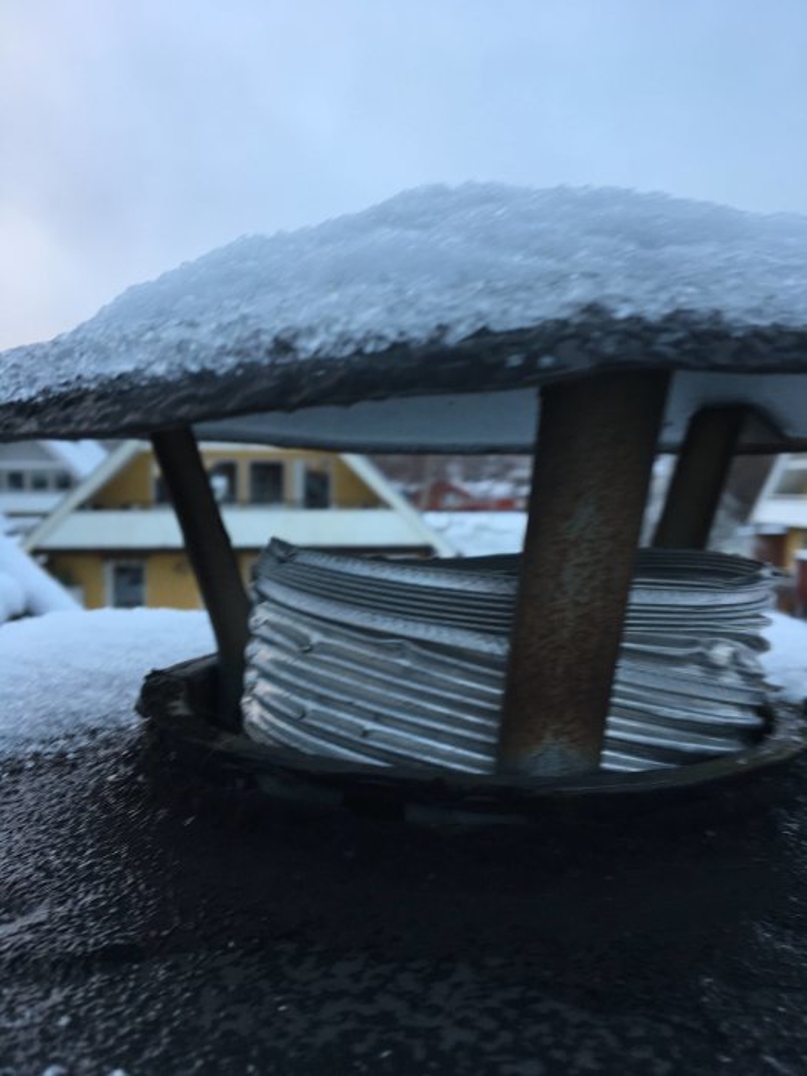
Let me know the length of the rusty metal support post at 578,567. (Unit: centimeters) Leave out the unit. -> 9
Quick one: depth of the coiled galvanized duct at 455,657 (centimeters)? Leave out the unit. -> 35
Tell me the distance from the viewpoint to the rusty metal support post at 578,567. (Unit: centimeters) Leave out the unit. -> 34
More than 4 cm wide: is that true of the rusty metal support post at 578,567? -> No.
